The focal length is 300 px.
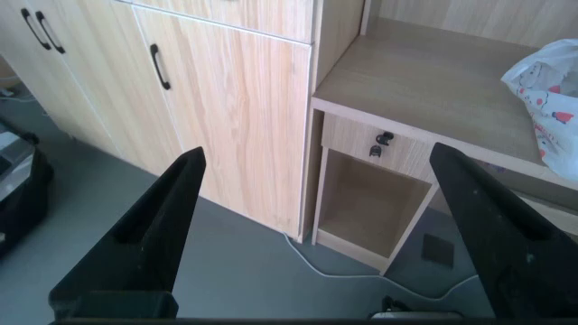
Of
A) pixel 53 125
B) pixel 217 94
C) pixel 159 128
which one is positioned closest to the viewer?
pixel 217 94

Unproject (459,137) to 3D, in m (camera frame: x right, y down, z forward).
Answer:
(0.304, -0.060, 0.533)

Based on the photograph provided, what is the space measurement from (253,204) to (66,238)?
759 mm

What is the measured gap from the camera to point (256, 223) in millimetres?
1159

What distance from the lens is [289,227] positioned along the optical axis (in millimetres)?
1013

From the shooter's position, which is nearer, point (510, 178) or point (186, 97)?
point (510, 178)

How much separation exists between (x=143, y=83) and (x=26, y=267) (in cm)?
84.9

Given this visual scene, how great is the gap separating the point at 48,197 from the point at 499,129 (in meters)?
1.576

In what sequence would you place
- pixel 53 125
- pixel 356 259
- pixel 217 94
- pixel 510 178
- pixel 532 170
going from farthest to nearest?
1. pixel 53 125
2. pixel 356 259
3. pixel 217 94
4. pixel 510 178
5. pixel 532 170

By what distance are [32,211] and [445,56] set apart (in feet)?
4.920

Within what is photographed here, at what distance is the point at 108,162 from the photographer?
4.430 ft

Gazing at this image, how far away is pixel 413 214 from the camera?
2.580 feet

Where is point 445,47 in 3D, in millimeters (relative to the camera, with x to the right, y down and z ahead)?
(387, -309, 734)

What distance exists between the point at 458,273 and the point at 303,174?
681mm

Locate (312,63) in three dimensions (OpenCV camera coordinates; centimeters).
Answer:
(4.0, -20.1, 55.6)

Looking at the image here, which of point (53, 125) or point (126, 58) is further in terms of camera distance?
point (53, 125)

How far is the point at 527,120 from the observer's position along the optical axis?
1.856ft

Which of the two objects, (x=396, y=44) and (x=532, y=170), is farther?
(x=396, y=44)

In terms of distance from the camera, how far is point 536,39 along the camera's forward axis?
725 mm

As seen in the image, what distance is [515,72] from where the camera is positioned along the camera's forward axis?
1.896ft

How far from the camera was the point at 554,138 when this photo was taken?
48.4 centimetres

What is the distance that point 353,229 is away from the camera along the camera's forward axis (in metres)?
1.023

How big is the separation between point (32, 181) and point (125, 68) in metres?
0.704
